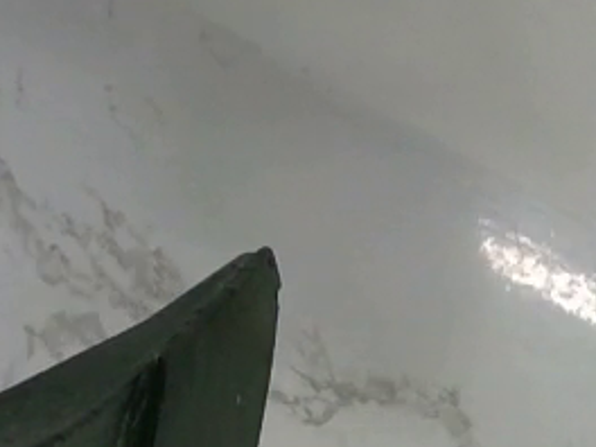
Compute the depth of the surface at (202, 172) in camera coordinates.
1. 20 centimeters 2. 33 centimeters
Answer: 1
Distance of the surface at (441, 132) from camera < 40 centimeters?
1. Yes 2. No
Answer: 1
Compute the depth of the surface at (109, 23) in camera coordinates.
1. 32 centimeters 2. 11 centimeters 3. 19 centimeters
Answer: 3
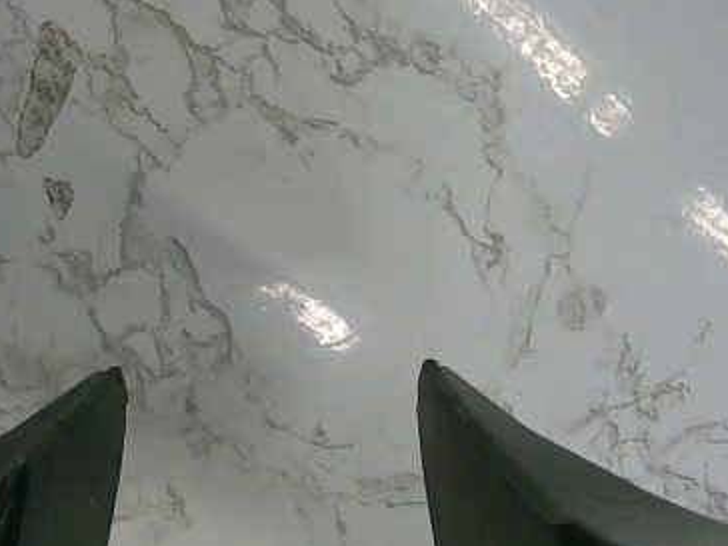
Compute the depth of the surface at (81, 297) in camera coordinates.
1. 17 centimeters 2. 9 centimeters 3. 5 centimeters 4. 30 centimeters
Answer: 1
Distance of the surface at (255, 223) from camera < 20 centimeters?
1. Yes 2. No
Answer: 1
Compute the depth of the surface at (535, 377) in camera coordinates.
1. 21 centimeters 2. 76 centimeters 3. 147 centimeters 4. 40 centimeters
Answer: 1
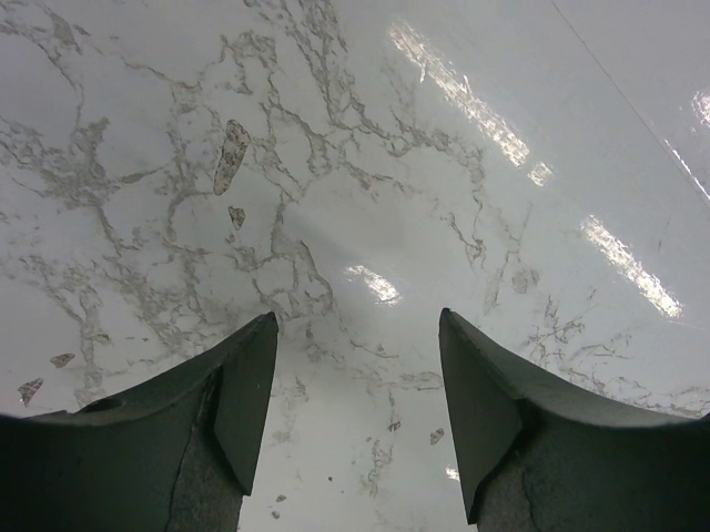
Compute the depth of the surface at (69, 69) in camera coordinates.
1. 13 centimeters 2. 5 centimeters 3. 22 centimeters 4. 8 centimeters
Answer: 1
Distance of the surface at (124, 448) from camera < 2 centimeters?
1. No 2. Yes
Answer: 1
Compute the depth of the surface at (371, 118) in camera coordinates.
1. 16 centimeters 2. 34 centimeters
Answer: 1
